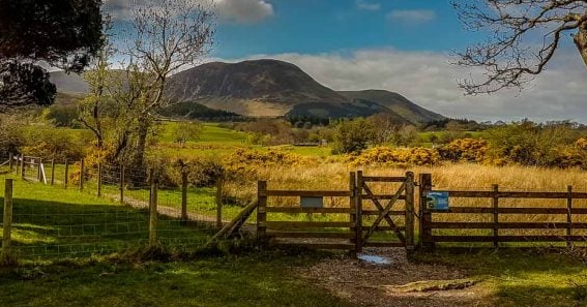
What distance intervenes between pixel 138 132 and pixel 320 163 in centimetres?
1241

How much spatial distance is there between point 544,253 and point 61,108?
60.7 metres

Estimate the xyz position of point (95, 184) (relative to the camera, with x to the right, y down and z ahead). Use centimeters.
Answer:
(-1083, 170, 2585)

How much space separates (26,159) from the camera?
33.0m

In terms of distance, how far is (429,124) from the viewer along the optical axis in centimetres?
8088

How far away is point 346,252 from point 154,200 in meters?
4.93

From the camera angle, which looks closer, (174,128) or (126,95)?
(126,95)

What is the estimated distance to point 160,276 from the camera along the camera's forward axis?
9258mm

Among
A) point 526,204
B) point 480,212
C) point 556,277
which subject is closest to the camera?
point 556,277

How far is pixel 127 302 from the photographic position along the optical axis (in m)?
7.60

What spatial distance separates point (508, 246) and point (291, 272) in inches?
264

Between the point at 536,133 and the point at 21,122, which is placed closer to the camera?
the point at 536,133

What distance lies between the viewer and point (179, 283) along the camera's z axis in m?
8.82

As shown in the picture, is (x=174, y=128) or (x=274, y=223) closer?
(x=274, y=223)

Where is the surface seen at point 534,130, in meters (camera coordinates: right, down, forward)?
(15.57, -1.49, 32.14)

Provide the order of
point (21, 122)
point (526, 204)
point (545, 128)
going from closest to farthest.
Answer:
point (526, 204) < point (545, 128) < point (21, 122)

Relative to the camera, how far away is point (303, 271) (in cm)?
1044

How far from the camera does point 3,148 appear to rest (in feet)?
141

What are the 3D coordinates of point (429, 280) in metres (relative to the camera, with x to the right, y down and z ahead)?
(2.72, 2.56, 9.95)

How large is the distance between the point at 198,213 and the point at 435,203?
890cm

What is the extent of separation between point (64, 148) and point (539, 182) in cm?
3910

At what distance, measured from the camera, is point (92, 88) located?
90.3 ft

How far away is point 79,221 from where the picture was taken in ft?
47.8
